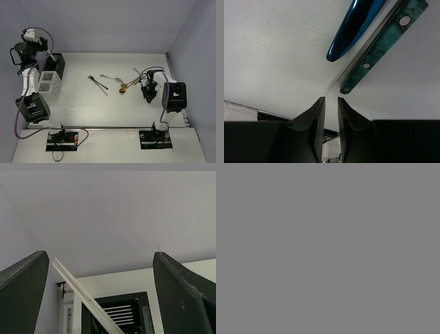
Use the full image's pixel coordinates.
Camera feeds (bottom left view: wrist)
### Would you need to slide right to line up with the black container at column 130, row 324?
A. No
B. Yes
B. Yes

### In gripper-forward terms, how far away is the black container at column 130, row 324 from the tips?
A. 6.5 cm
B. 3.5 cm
A. 6.5 cm

